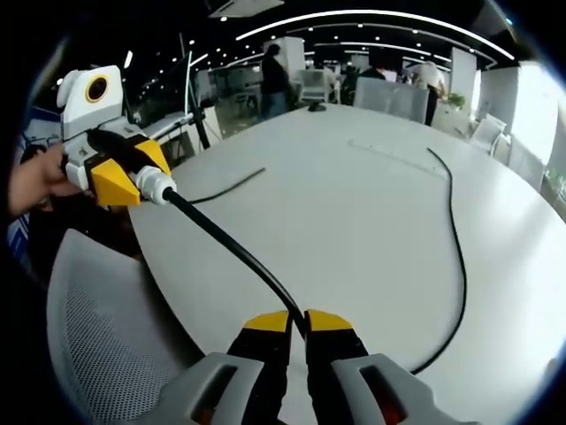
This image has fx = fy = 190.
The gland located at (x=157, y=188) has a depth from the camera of 9.1 centimetres.
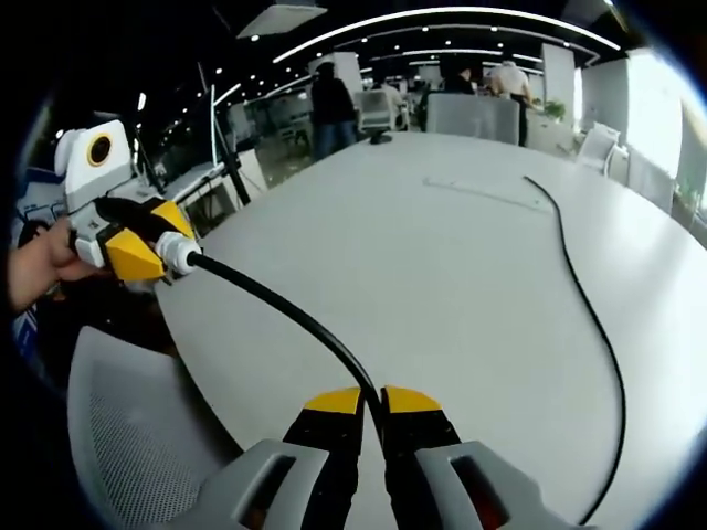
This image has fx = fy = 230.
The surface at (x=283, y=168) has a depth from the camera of 351.2 centimetres.
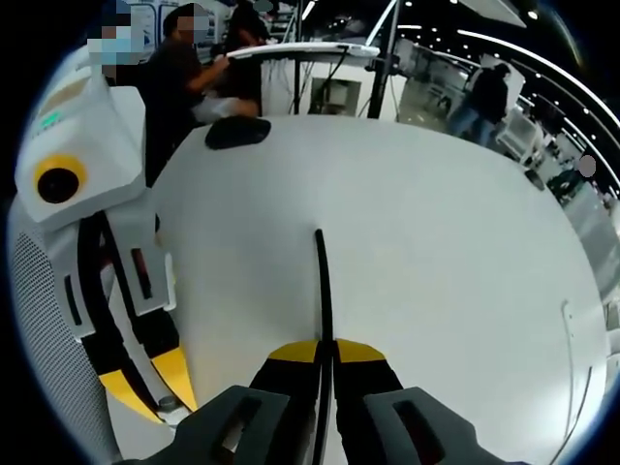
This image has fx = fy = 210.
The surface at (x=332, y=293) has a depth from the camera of 14.3 centimetres.
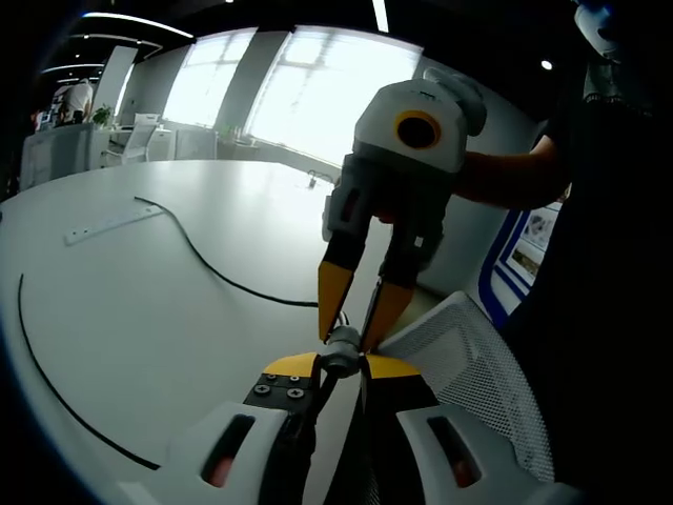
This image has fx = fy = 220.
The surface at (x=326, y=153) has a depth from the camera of 239.6 centimetres.
